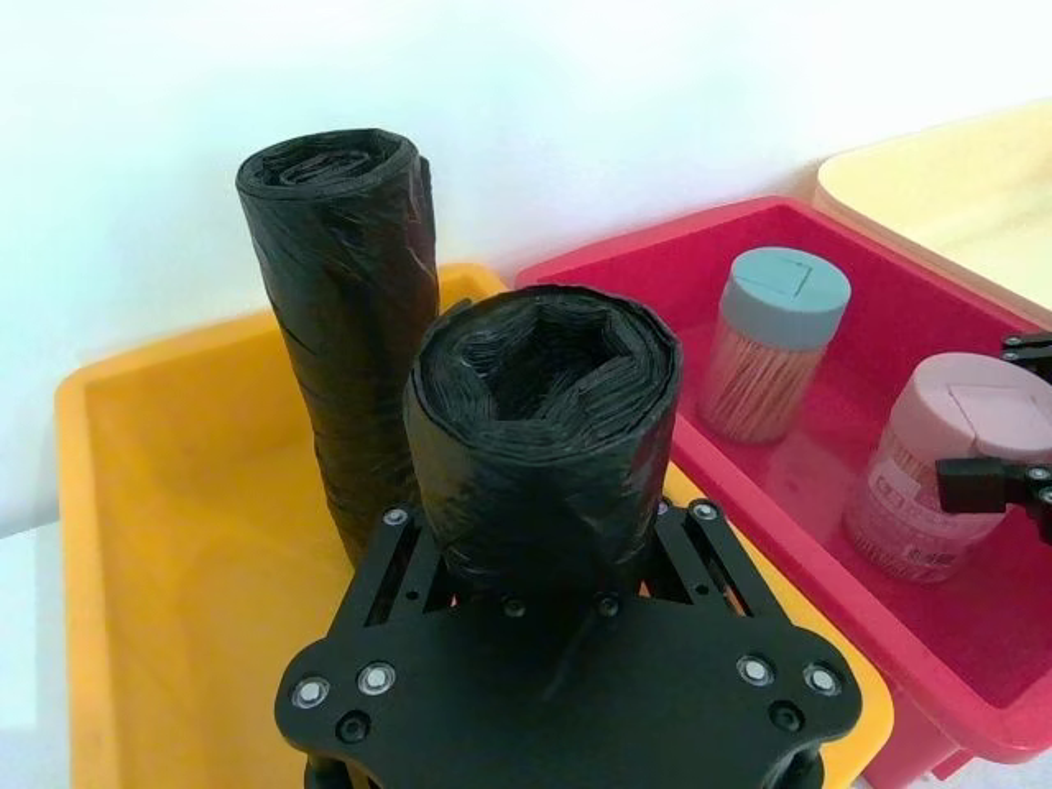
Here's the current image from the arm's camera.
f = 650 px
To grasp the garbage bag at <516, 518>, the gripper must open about 5 centimeters.
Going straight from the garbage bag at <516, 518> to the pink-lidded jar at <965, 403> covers 19 centimeters.
